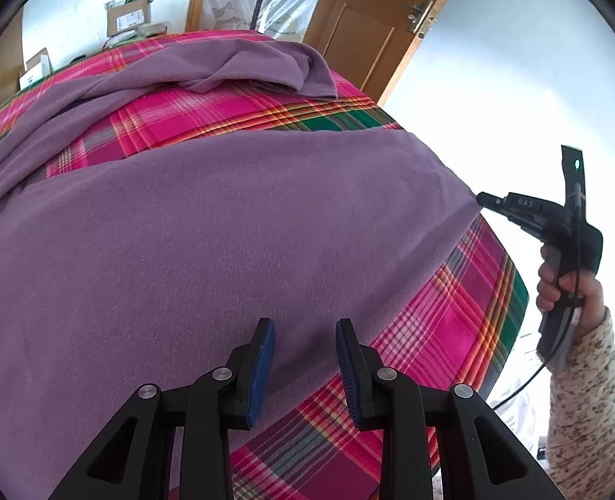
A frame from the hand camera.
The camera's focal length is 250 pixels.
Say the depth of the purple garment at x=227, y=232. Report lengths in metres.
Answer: 0.144 metres
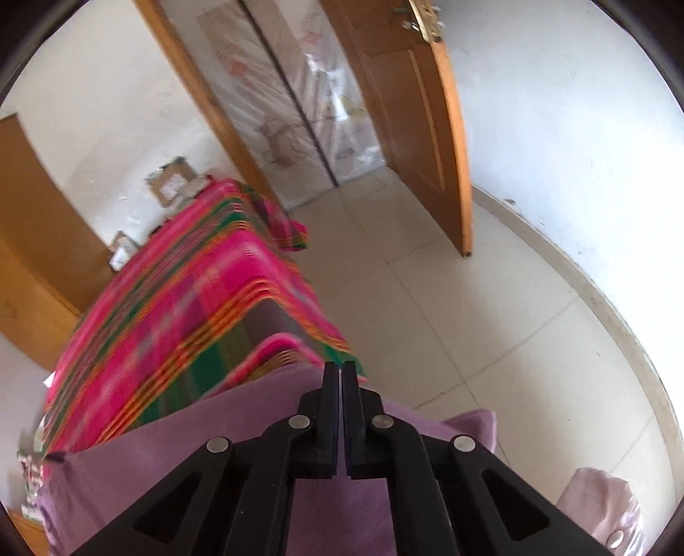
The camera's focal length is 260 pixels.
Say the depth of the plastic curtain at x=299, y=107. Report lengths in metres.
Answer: 1.249 metres
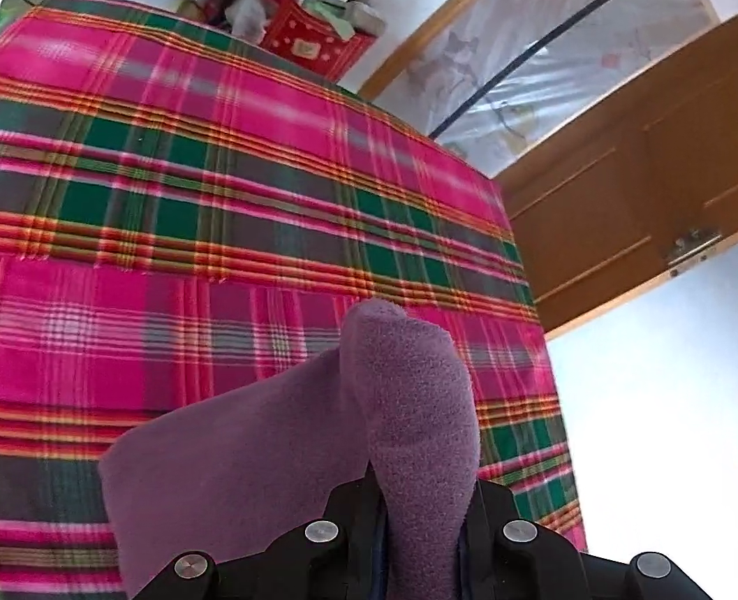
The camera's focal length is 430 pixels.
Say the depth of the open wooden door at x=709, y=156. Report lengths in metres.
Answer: 0.949 metres
